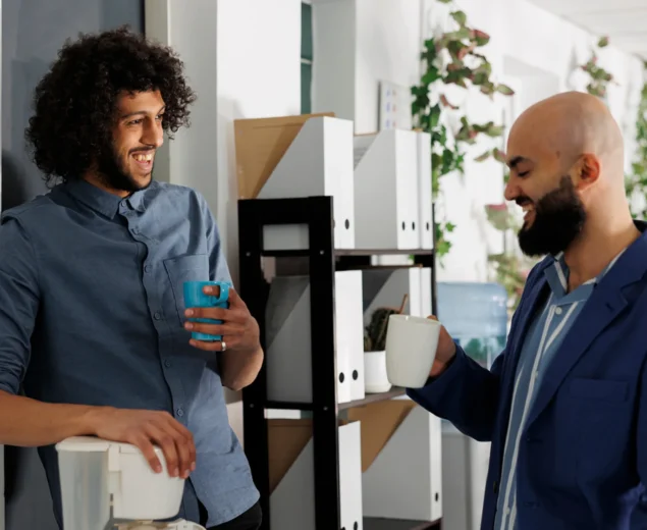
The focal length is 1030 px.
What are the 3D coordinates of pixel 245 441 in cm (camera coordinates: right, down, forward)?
(-20, 45, 260)

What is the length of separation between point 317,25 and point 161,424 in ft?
8.56

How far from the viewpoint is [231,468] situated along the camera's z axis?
1.95 m

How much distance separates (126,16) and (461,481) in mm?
1925

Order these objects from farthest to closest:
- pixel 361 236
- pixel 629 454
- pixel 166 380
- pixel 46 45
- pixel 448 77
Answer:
pixel 448 77 > pixel 361 236 > pixel 46 45 > pixel 166 380 > pixel 629 454

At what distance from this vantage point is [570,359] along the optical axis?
5.28 ft

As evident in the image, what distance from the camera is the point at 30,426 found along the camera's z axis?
154 centimetres

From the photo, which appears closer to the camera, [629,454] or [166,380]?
[629,454]

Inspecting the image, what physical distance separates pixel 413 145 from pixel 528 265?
220cm

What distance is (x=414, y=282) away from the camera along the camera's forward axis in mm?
2949

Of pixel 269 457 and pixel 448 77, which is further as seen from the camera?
pixel 448 77

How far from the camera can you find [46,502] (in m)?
2.27

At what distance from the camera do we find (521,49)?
196 inches

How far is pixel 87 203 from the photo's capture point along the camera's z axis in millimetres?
1854

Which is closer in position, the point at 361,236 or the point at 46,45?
the point at 46,45

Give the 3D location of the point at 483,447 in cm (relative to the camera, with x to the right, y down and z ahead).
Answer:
(55, 63, 355)

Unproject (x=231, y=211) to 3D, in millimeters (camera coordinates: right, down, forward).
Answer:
(-237, -138, 2672)

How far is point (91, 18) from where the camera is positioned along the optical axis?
2482 millimetres

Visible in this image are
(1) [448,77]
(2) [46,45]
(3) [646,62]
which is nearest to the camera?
(2) [46,45]

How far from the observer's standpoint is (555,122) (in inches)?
66.1

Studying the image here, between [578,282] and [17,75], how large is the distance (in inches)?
51.1

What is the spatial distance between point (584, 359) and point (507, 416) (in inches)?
8.8

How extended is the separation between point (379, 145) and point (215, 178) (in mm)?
502
